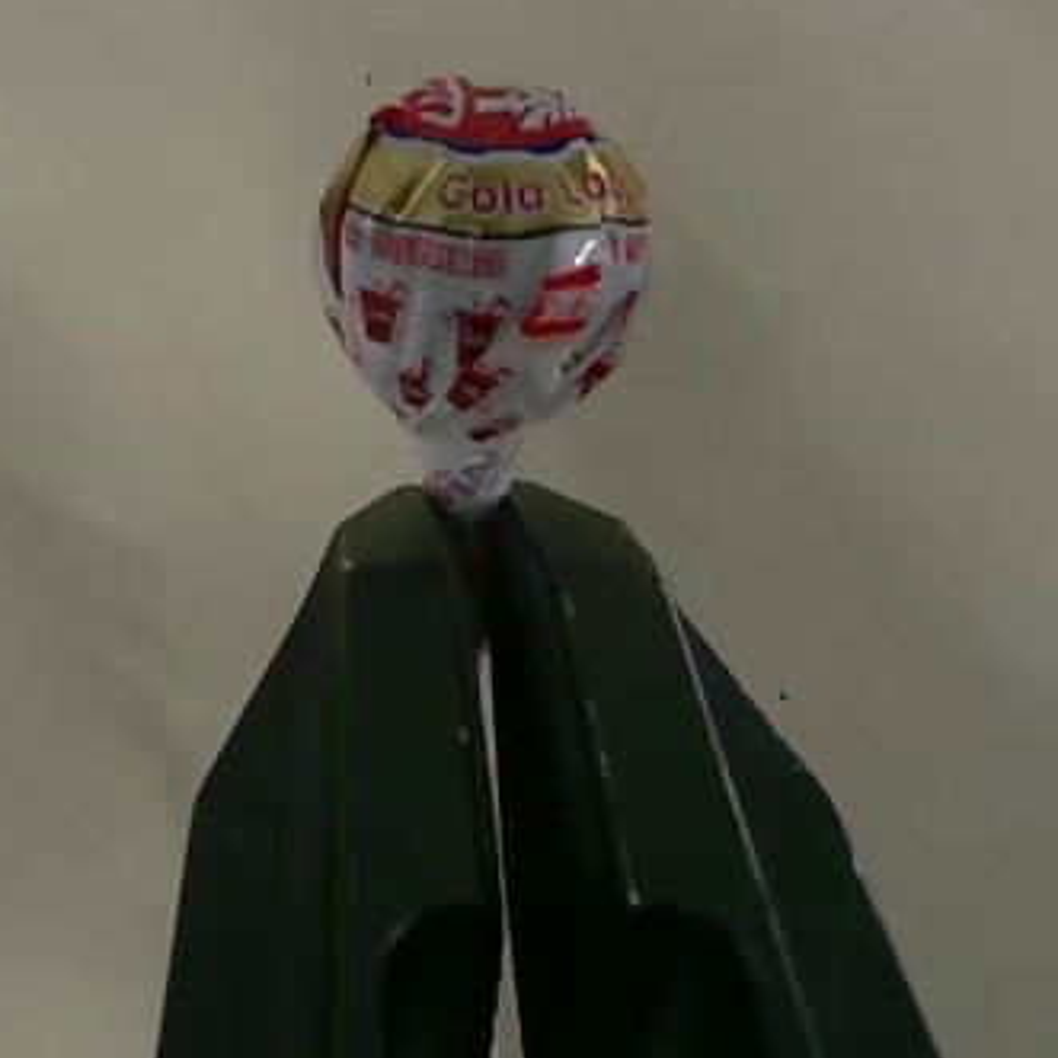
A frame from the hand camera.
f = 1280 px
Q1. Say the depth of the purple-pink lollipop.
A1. 3.4 in

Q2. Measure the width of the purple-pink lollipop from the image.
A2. 0.9 in

